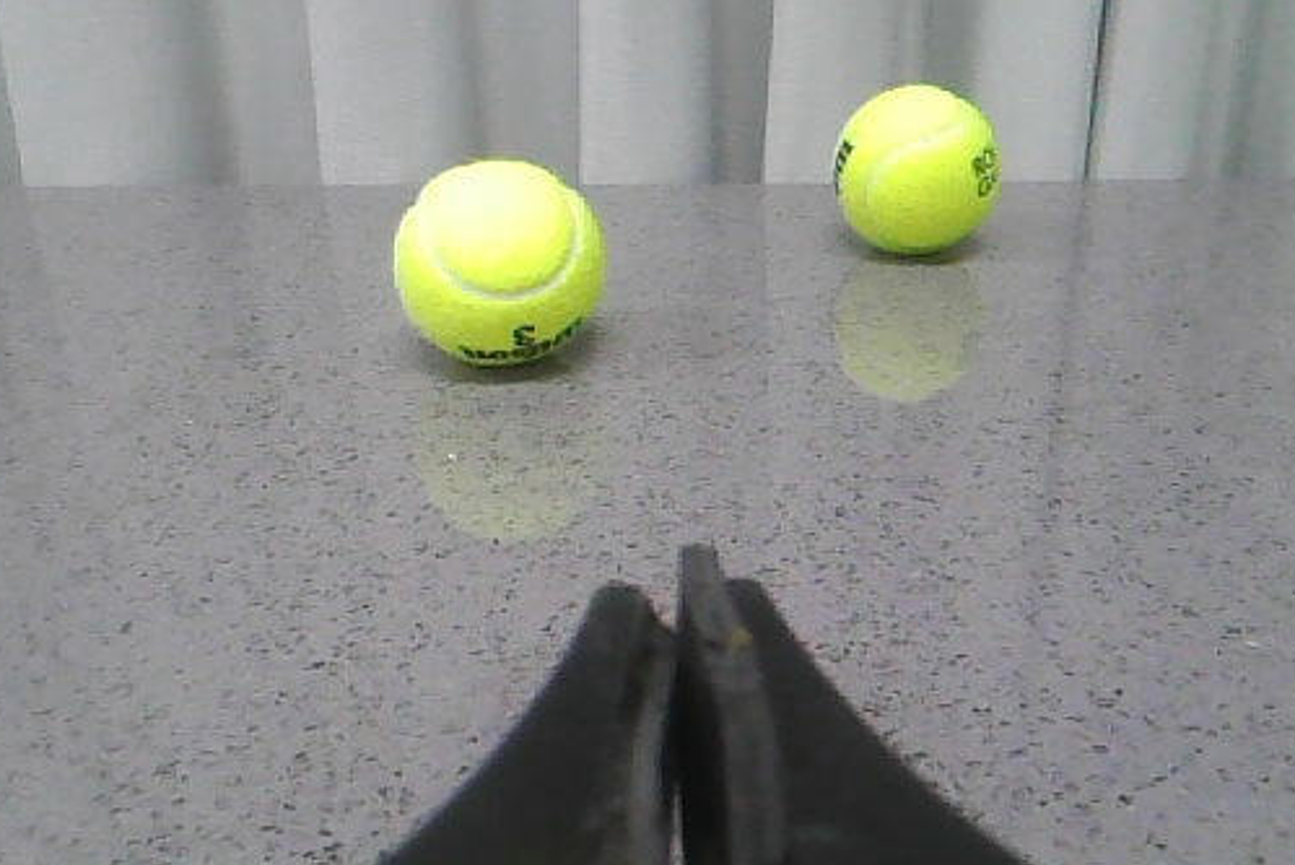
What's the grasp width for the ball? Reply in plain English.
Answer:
Close to 7 centimetres.
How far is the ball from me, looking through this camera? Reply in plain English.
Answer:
Estimated at 40 centimetres.
